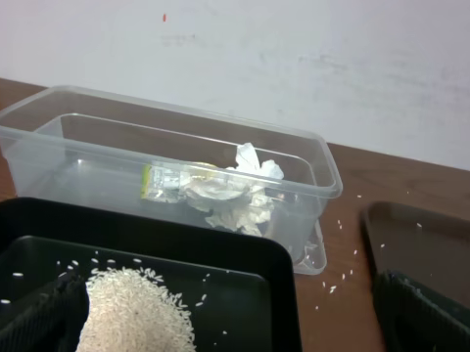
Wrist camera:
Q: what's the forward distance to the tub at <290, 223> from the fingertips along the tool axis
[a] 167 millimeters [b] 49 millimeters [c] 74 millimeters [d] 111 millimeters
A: a
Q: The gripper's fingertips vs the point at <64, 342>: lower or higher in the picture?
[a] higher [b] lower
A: a
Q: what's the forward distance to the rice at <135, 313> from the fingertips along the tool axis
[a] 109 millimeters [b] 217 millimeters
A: a
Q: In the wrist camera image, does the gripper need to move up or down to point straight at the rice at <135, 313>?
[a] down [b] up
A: a
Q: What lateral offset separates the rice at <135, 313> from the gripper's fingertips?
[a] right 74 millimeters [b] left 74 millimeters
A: b
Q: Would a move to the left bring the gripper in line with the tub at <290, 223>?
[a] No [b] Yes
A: a
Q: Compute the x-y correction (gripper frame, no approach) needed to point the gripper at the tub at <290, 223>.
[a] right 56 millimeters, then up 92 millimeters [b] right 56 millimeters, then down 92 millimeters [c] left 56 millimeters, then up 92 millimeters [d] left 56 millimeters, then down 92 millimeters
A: b
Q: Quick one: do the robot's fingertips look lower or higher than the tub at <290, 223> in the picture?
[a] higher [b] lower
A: b
